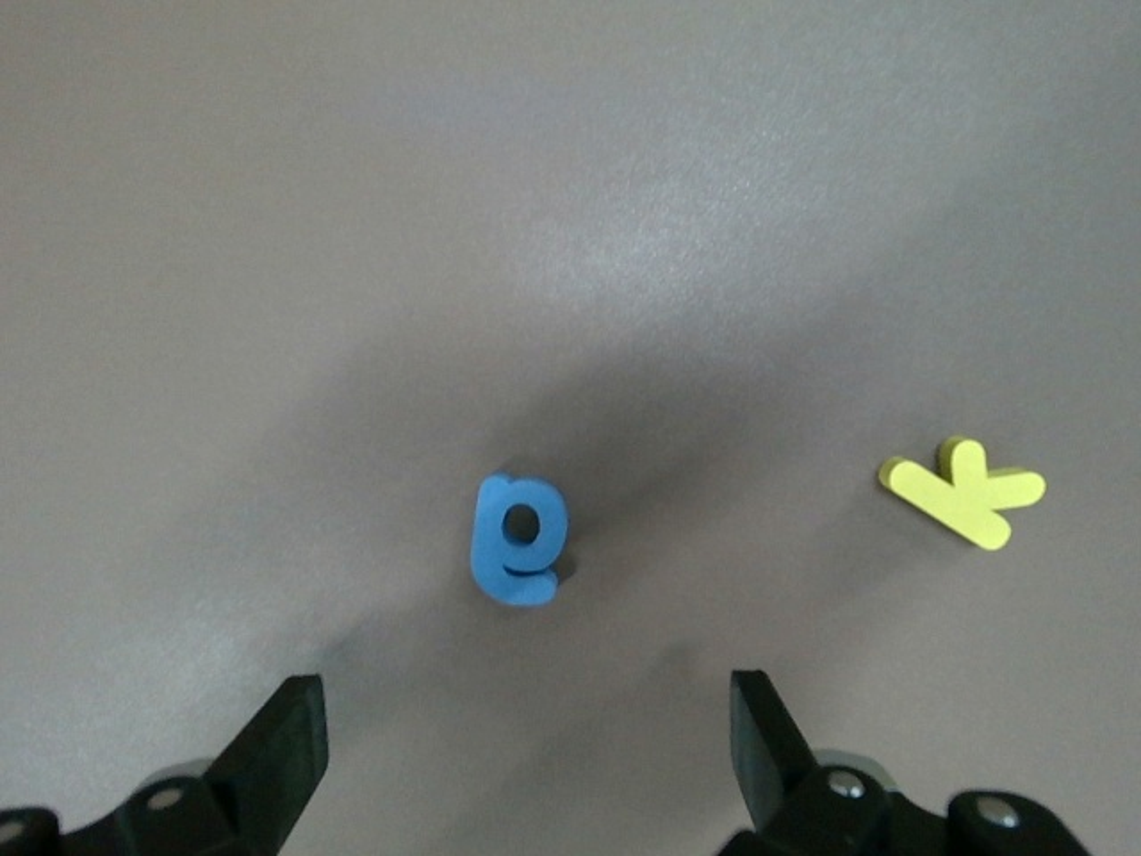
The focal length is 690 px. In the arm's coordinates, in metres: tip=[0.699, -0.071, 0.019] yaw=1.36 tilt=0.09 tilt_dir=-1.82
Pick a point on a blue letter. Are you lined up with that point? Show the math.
Blue letter: pixel (519, 539)
Spot straight below the gripper: (541, 641)
Gap right in the picture ≈ -0.005 m
Gap up in the picture ≈ 0.029 m
Picture right, in the arm's axes = (cos(yaw), sin(yaw)) = (cos(1.36), sin(1.36)) = (0.209, 0.978)
Picture up, in the arm's axes = (-sin(yaw), cos(yaw)) = (-0.978, 0.209)
Move = gap right * picture right + gap up * picture up = -0.005 * (0.209, 0.978) + 0.029 * (-0.978, 0.209) = (-0.029, 0.001) m
Target = tip + move = (0.699, -0.071) + (-0.029, 0.001) = (0.670, -0.070) m
Distance to move = sqrt((-0.029)^2 + 0.001^2) = 0.029 m
Lined up (within 0.02 m)? 0.029 >= 0.02, so no
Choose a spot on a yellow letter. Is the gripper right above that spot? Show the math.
Yellow letter: pixel (965, 491)
Spot straight below the gripper: (541, 641)
Gap right in the picture ≈ 0.106 m
Gap up in the picture ≈ 0.042 m
Picture right, in the arm's axes = (cos(yaw), sin(yaw)) = (cos(1.36), sin(1.36)) = (0.209, 0.978)
Picture up, in the arm's axes = (-sin(yaw), cos(yaw)) = (-0.978, 0.209)
Move = gap right * picture right + gap up * picture up = 0.106 * (0.209, 0.978) + 0.042 * (-0.978, 0.209) = (-0.019, 0.112) m
Target = tip + move = (0.699, -0.071) + (-0.019, 0.112) = (0.680, 0.041) m
Distance to move = sqrt((-0.019)^2 + 0.112^2) = 0.114 m
Lined up (within 0.02 m)? 0.114 >= 0.02, so no
